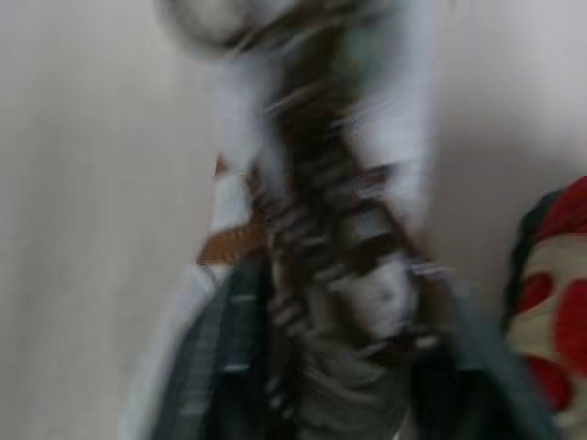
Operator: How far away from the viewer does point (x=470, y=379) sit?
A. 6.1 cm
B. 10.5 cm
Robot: A.
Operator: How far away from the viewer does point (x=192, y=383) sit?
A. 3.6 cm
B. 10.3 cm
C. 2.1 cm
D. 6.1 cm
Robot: D.
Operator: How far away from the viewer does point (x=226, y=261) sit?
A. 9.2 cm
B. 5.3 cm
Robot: A.
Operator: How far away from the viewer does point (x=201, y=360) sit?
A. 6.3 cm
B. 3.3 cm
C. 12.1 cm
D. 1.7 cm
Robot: A.
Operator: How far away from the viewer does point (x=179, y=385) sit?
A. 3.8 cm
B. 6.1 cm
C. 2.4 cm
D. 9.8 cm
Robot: B.
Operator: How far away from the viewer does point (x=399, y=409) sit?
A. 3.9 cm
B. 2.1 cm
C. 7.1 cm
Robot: C.
